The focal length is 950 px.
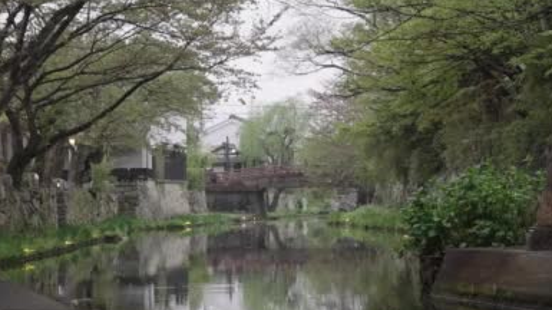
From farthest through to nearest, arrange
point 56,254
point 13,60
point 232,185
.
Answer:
point 232,185 > point 56,254 > point 13,60

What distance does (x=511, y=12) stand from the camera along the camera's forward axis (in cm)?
1515

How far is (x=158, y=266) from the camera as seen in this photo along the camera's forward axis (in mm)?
18707

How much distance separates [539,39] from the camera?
15.0 metres

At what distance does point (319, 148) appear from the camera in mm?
49032

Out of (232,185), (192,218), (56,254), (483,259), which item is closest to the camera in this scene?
(483,259)

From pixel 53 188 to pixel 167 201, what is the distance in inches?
1017

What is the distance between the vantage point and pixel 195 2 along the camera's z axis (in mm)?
15617

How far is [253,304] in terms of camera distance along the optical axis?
468 inches

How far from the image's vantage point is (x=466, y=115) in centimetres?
2271

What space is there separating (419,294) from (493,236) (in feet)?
4.20

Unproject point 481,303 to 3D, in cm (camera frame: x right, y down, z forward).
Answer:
(239, 173, 1114)

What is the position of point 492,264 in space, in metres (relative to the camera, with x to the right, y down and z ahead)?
(2.50, 1.27, 11.02)

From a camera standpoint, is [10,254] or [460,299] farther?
[10,254]

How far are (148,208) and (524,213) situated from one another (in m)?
37.6

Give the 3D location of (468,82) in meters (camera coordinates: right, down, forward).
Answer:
(4.40, -1.66, 21.90)

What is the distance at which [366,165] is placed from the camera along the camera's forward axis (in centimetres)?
3506

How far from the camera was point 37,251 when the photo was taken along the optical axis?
19839mm

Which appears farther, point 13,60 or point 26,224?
point 26,224

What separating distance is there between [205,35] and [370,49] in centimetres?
444

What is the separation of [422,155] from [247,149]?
50748mm

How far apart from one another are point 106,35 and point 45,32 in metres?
4.60
